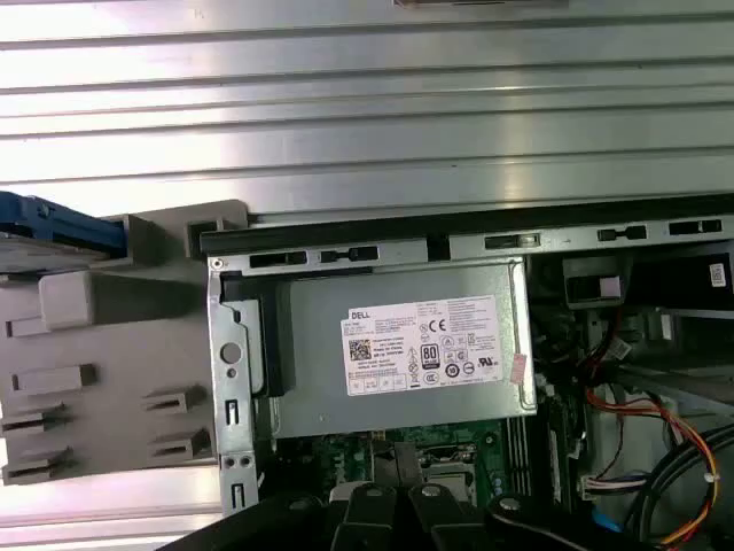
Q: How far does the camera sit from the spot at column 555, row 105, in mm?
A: approximately 392 mm
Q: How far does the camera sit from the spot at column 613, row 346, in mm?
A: approximately 329 mm
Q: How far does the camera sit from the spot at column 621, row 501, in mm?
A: approximately 339 mm
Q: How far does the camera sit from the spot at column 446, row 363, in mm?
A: approximately 223 mm
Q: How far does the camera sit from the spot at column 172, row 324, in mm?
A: approximately 371 mm
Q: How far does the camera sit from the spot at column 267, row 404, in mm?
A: approximately 219 mm
